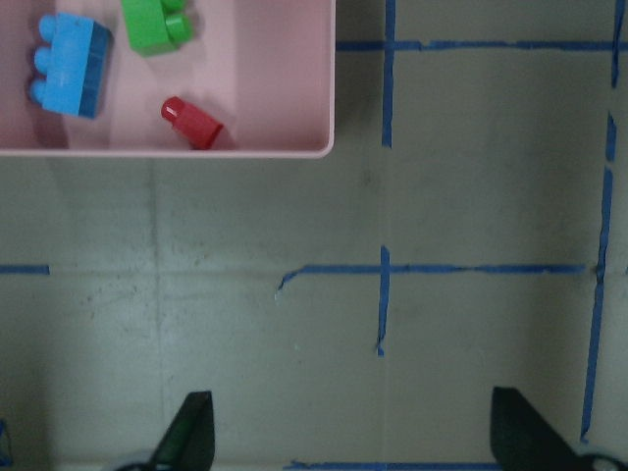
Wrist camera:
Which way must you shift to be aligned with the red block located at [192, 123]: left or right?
left
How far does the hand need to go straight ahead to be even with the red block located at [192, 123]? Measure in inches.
Roughly 12.1in.
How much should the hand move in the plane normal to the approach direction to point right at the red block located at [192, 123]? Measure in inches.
5.3in left, then 5.3in up.
